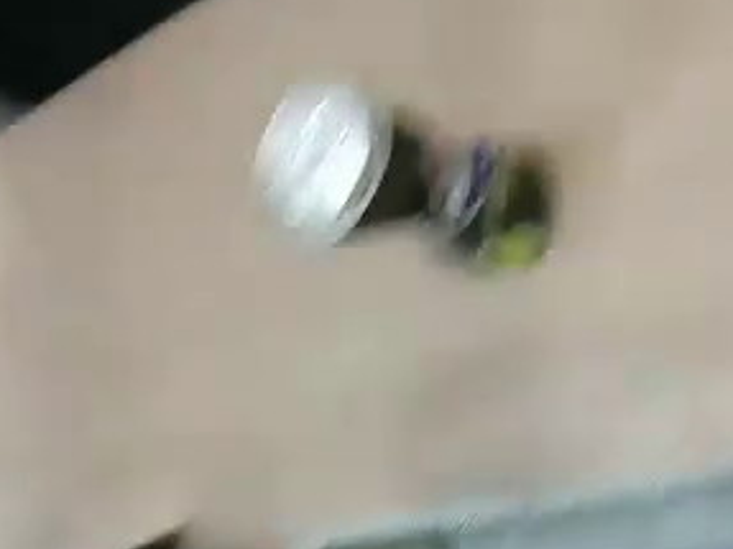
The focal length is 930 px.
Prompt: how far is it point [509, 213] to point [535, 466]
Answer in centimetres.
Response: 11.0cm

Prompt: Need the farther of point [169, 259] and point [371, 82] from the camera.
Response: point [169, 259]

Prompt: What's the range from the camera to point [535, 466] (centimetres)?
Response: 39.3cm

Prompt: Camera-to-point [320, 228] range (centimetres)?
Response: 32.6cm

